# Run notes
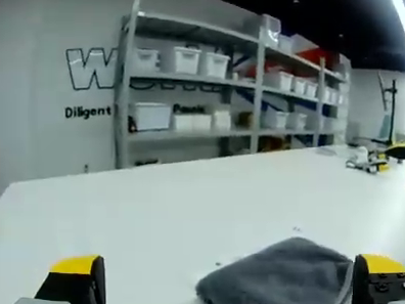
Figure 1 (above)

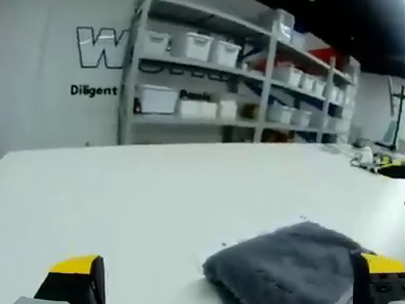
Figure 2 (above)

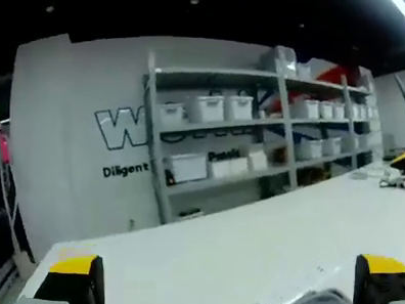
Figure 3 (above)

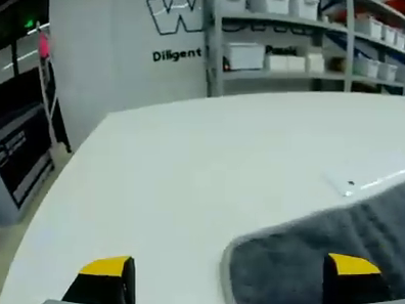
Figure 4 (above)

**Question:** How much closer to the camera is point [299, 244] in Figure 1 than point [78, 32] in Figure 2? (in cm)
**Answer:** 152 cm

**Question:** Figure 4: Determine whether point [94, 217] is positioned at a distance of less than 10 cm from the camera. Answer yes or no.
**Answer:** no

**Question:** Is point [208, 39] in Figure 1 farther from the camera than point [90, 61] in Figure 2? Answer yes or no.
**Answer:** yes

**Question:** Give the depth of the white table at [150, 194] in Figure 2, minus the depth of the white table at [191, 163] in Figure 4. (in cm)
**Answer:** 10 cm

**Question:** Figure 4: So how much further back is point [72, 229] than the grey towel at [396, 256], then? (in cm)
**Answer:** 10 cm

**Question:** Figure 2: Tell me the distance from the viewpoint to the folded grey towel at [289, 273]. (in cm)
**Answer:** 17 cm

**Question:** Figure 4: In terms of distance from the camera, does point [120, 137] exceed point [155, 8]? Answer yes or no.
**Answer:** no

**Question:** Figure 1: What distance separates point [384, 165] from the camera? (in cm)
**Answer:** 80 cm

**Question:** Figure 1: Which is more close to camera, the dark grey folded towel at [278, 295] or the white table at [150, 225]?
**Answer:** the dark grey folded towel

